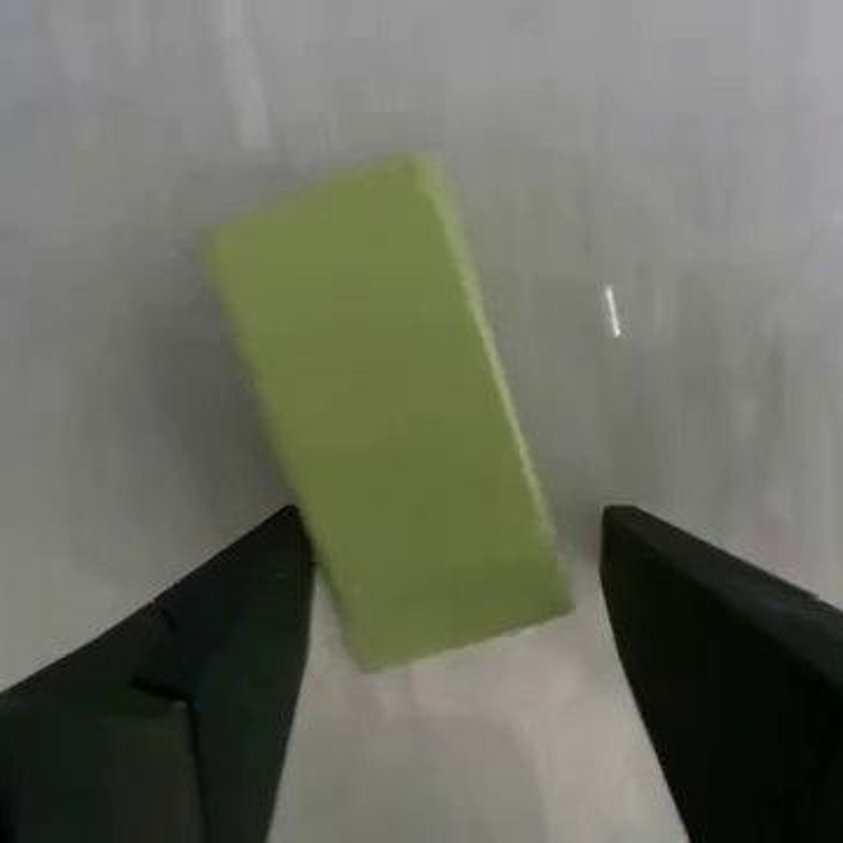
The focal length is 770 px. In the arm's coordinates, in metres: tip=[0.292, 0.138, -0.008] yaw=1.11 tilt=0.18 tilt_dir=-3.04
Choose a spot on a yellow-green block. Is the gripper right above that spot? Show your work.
Yellow-green block: pixel (387, 410)
Going straight down, the gripper lands at: (476, 546)
Error right in the picture ≈ -0.012 m
Error up in the picture ≈ 0.022 m
Picture right, in the arm's axes = (cos(yaw), sin(yaw)) = (cos(1.11), sin(1.11)) = (0.445, 0.896)
Picture up, in the arm's axes = (-sin(yaw), cos(yaw)) = (-0.896, 0.445)
Move = error right · picture right + error up · picture up = -0.012 · (0.445, 0.896) + 0.022 · (-0.896, 0.445) = (-0.025, -0.001) m
Goal = tip + move = (0.292, 0.138) + (-0.025, -0.001) = (0.267, 0.137) m
Distance to move = √((-0.025)² + (-0.001)²) = 0.025 m
Lined up (within 0.02 m)? 0.025 ≥ 0.02, so no
